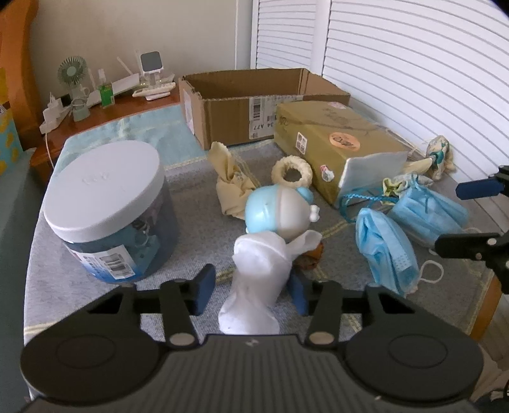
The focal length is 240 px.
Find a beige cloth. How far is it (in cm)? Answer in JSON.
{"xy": [234, 187], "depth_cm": 19.9}
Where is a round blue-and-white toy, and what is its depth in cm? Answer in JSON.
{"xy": [285, 211], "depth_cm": 15.9}
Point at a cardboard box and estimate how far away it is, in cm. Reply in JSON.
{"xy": [349, 152], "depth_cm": 18.3}
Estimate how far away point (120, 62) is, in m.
0.649
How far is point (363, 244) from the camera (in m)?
0.171
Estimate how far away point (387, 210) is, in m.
0.221
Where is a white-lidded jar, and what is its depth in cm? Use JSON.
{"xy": [108, 205], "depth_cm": 12.1}
